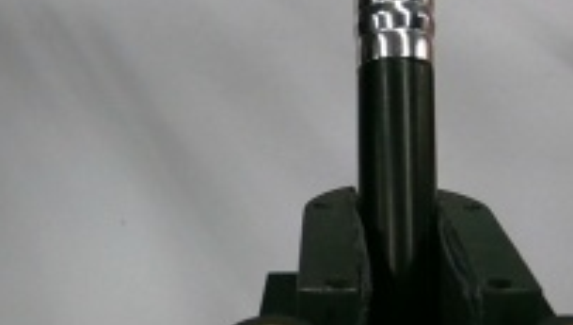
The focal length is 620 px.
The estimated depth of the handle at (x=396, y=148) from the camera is 8.1 cm.
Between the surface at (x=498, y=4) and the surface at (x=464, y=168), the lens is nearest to the surface at (x=464, y=168).
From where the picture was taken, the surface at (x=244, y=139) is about 23.8 cm away.
